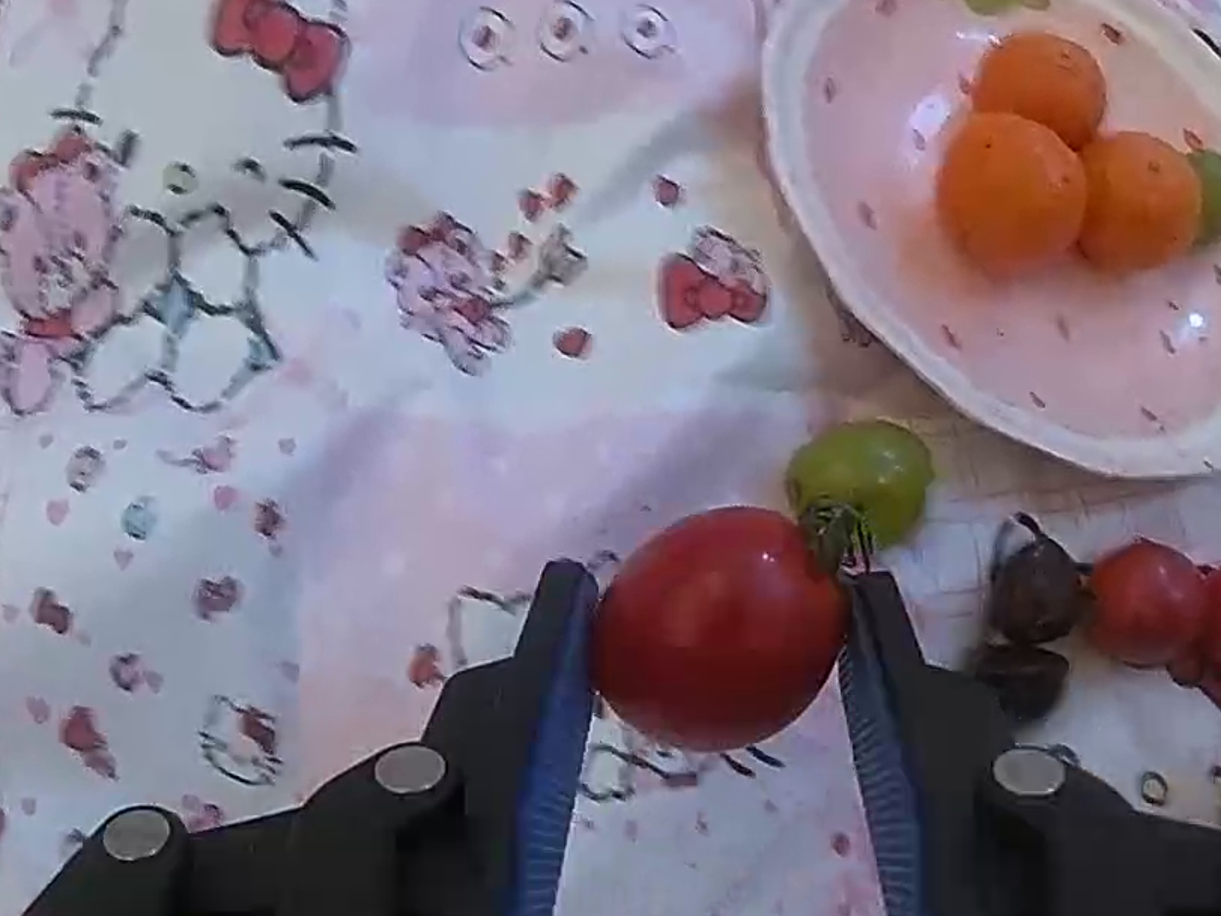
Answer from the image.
Which has fewer pixel columns between it and the image's left edge: the red fruit seen at 1146,587 or the red tomato seen at 721,620?
[a] the red fruit
[b] the red tomato

[b] the red tomato

If a plate must go to the left of both the red fruit seen at 1146,587 and the red tomato seen at 721,620 in the image, which one must it go beside, the red tomato seen at 721,620 or the red fruit seen at 1146,587?
[a] the red tomato
[b] the red fruit

[a] the red tomato

Suppose the lens faces south horizontally: is the Hello Kitty cloth seen at 260,233 more to the west or east of the image centre?
[a] west
[b] east

[b] east

